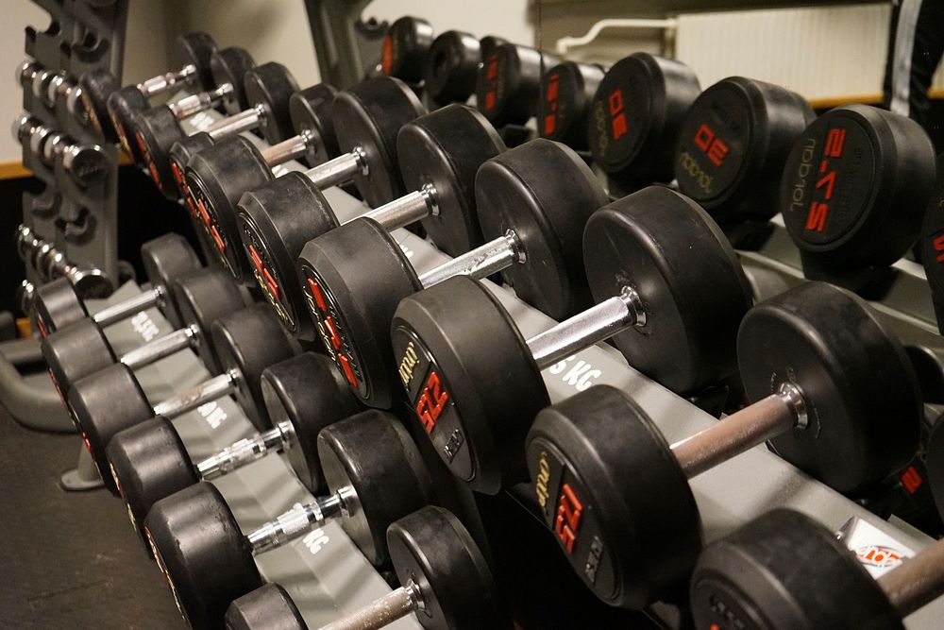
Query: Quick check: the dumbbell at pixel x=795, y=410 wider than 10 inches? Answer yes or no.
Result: no
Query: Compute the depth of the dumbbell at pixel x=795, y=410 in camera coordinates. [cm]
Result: 109.7 centimetres
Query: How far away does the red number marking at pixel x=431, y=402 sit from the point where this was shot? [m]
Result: 1.166 metres
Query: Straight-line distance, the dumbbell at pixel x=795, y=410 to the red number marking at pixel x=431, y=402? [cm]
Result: 28.9 centimetres
